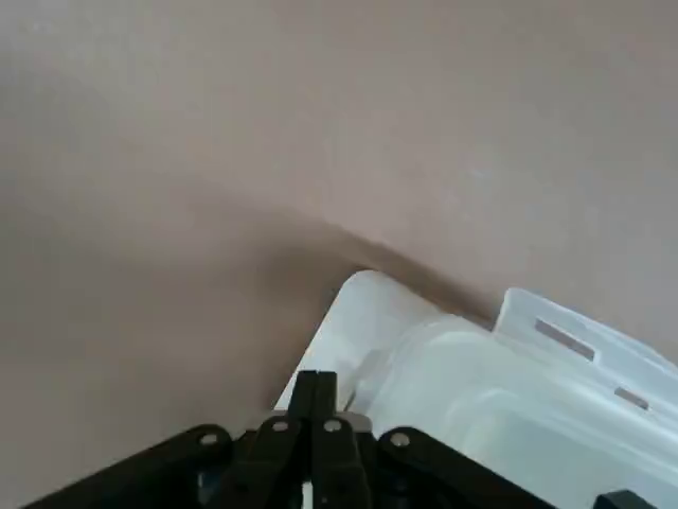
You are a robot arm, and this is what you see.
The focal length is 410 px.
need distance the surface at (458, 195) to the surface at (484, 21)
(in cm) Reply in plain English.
The distance separating the surface at (458, 195) and the surface at (484, 21) is roughly 9.9 cm.
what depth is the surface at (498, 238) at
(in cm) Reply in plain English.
From where the picture was taken, the surface at (498, 238) is about 26.9 cm away.
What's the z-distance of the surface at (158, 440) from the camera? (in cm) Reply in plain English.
The surface at (158, 440) sits 25.5 cm from the camera.
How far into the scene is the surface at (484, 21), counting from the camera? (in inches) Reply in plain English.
Measured from the camera, the surface at (484, 21) is 9.2 in away.
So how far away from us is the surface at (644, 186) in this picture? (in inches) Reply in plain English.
Measured from the camera, the surface at (644, 186) is 11.1 in away.
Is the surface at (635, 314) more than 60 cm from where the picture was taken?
no
